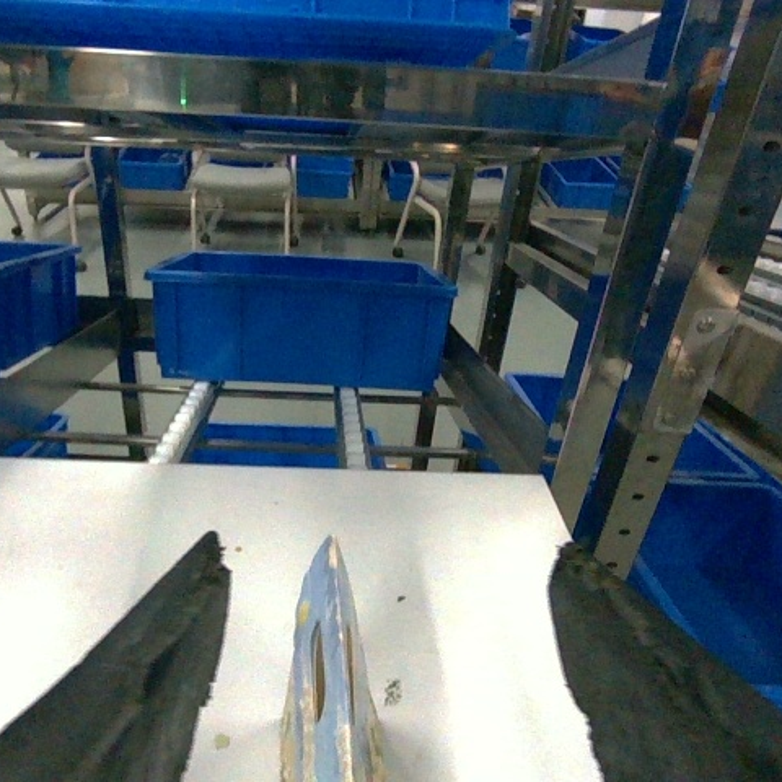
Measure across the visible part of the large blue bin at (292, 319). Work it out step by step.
Physical size ≈ 44.6 cm
Edge pixels: (155, 313), (445, 327)
Size in the image = √((445 − 155)² + (327 − 313)²) = 290 px
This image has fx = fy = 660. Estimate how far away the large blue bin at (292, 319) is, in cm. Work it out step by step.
Distance from the camera = focal length × physical size / size in the image = 660 × 44.6 / 290 = 101.5 cm
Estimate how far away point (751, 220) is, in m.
0.525
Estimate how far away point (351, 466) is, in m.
0.760
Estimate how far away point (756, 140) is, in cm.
49.4
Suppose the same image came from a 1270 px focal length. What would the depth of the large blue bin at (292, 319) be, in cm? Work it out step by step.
Distance from the camera = focal length × physical size / size in the image = 1270 × 44.6 / 290 = 195.3 cm
